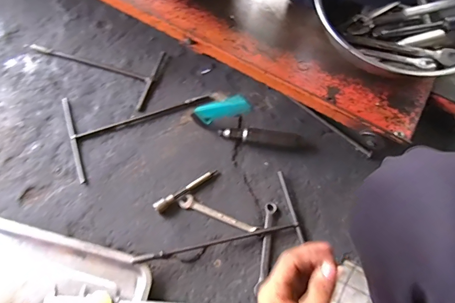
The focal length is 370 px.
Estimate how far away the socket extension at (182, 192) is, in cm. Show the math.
Opposite edges: (155, 210), (217, 170)
Real span ≈ 13.6 cm
Span in the image = √((217 - 155)² + (210 - 170)²) = 74 px
Depth = focal length × real span / span in the image = 370 × 13.6 / 74 = 68.0 cm
